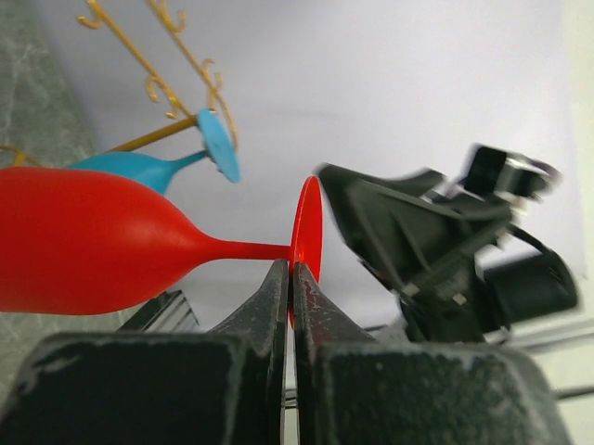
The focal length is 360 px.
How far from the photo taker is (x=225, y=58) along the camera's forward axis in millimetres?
653

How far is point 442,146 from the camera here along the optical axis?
2.265 ft

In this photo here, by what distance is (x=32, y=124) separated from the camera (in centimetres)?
56.0

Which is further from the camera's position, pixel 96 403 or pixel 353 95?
pixel 353 95

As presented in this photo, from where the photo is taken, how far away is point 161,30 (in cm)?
65.4

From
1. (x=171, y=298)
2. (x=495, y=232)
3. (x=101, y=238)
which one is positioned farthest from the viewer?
(x=171, y=298)

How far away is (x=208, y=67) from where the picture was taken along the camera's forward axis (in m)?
0.661

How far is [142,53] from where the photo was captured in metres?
0.670

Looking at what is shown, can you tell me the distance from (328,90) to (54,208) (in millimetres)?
585

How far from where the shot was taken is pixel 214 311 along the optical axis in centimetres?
81.2

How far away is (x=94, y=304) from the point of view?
14.5 cm

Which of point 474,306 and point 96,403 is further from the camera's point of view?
point 474,306

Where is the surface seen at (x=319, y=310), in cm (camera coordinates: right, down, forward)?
(0.6, 2.2, 9.2)

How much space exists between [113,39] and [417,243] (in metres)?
0.700

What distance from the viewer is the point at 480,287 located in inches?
12.31

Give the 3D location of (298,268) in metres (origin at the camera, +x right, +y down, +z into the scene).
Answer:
(0.001, 0.016, 0.135)

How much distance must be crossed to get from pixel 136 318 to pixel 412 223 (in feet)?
1.896

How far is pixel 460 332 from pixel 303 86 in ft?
1.641

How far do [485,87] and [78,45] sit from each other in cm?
76.7

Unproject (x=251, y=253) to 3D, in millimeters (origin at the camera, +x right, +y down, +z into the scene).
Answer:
(-19, 12, 157)

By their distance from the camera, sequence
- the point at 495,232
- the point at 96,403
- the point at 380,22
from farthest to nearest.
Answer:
the point at 380,22
the point at 495,232
the point at 96,403

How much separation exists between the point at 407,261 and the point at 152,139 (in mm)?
288

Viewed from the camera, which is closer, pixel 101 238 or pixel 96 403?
pixel 96 403
